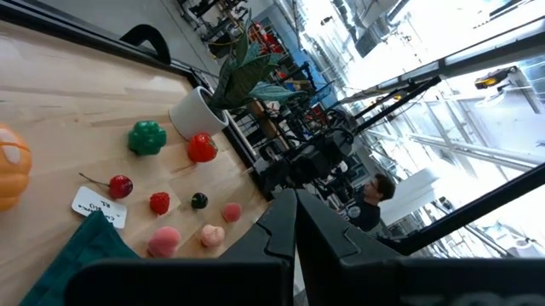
> The pot near (193, 118) stays where it is. Does the white tag near (89, 202) need to be moved left or right to reach it?
right
> Is the small red tomato near (201, 147) more than 9 cm wide?
nope
> Compared with the white tag near (89, 202), which side is the small red tomato near (201, 147) on in the image, left or right?
right
